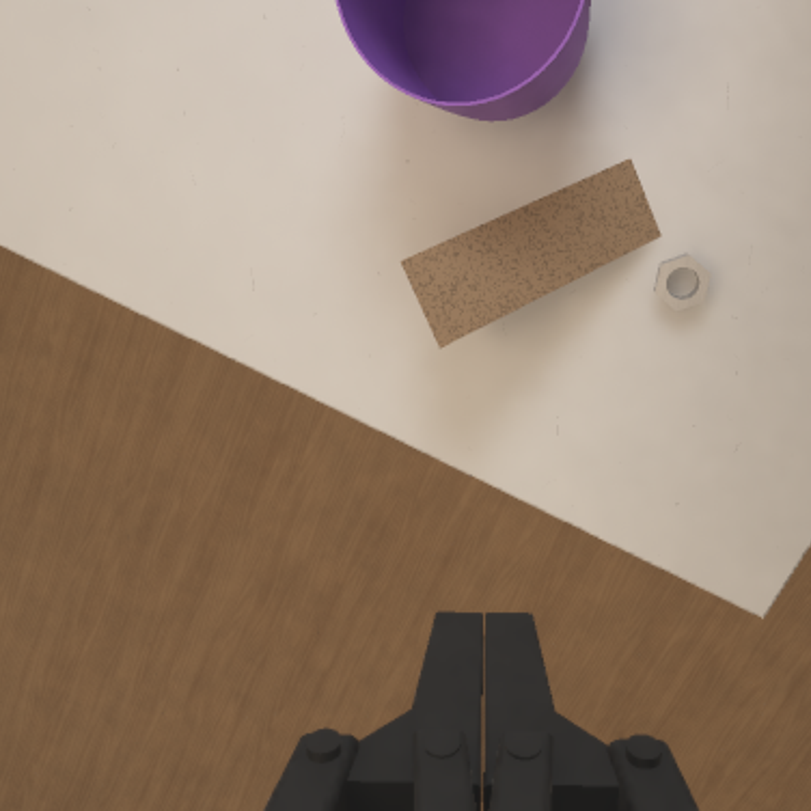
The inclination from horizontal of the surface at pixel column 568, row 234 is 37°.
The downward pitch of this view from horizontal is 71°.
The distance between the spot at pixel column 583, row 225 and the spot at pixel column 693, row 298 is 7.0cm.
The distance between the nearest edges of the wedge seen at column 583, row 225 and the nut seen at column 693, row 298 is 1.2cm.
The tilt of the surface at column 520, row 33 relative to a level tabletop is 0°.
